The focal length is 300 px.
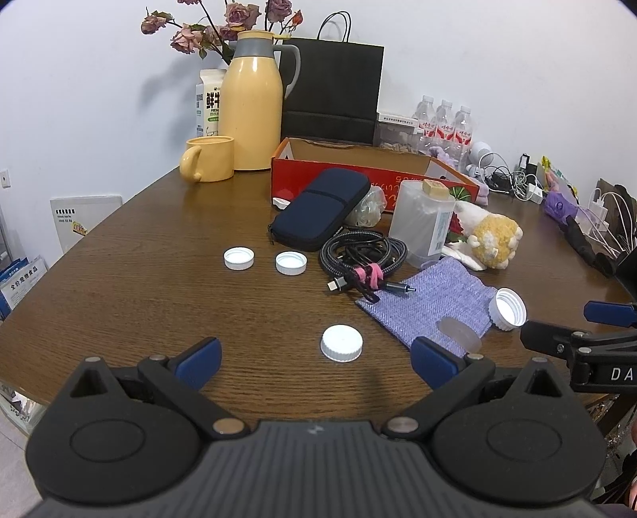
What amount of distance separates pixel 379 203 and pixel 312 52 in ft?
1.625

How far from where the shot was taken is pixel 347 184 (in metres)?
0.361

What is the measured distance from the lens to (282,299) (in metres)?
0.252

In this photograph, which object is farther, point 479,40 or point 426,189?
point 479,40

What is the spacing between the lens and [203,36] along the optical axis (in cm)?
51.3

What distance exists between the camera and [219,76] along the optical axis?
22.43 inches

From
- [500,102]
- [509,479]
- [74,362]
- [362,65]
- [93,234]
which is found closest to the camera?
[509,479]

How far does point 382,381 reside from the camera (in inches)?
7.33

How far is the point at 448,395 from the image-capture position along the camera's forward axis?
0.071 m

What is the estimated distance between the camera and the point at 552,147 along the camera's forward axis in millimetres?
769

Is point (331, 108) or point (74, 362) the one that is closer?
point (74, 362)

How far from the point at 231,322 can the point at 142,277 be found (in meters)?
0.117

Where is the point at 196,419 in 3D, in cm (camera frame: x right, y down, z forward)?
(-2.9, 3.7, 6.0)

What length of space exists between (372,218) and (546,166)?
2.888 ft

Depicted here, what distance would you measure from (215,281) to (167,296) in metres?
0.047

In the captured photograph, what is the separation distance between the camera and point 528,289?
0.990ft

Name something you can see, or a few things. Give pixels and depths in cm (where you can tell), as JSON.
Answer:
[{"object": "carton", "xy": [208, 102], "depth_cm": 58.2}, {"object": "white cap", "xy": [340, 342], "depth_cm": 20.3}, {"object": "coiled braided cable", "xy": [362, 259]}, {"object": "tabletop", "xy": [159, 286], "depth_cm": 24.9}, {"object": "navy zip case", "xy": [318, 209], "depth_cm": 33.4}, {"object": "yellow flask", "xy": [250, 103], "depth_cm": 52.2}]

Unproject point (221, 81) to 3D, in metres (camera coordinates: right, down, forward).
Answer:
(-0.222, -0.428, 0.567)
